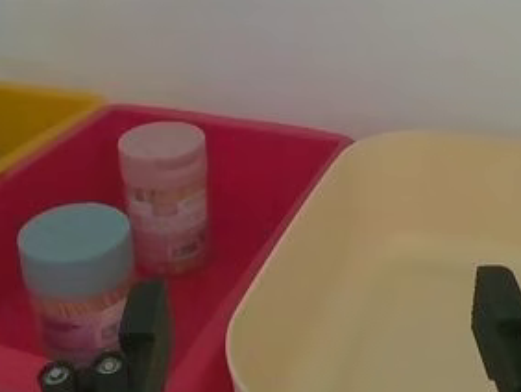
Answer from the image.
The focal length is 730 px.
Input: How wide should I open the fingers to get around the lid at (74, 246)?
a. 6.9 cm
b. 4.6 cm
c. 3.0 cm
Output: b
